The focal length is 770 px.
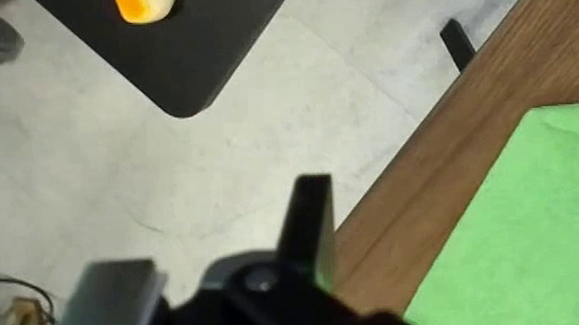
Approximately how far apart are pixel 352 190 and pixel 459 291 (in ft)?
2.754

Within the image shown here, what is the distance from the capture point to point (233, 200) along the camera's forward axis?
1.362 meters

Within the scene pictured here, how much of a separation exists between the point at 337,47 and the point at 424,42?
0.462 ft

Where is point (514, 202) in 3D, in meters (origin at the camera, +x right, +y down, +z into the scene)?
(0.116, 0.021, 0.387)

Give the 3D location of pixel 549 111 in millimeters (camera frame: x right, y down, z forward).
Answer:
(126, -24, 360)

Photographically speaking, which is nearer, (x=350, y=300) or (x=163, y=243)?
(x=350, y=300)

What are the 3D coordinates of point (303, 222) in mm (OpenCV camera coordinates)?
(3, 10, 135)

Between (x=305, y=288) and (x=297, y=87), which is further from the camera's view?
(x=297, y=87)

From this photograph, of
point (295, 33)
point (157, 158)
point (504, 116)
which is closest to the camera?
point (504, 116)

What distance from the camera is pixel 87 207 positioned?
4.948 ft

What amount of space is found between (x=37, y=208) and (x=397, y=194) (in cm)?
126.5

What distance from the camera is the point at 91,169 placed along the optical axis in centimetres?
147.4

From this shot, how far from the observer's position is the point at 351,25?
116.4 centimetres

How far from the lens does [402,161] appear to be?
406 mm

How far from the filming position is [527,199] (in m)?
0.383

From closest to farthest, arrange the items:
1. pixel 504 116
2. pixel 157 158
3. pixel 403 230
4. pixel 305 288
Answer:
pixel 305 288, pixel 504 116, pixel 403 230, pixel 157 158

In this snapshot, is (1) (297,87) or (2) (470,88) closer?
(2) (470,88)

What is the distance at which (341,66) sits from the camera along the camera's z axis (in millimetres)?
1194

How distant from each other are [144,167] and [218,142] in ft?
0.542

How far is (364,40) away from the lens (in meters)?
1.163

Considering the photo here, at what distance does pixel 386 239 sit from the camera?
42.6cm

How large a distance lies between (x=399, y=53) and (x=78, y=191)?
689 mm

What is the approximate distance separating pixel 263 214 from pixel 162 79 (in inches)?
35.55
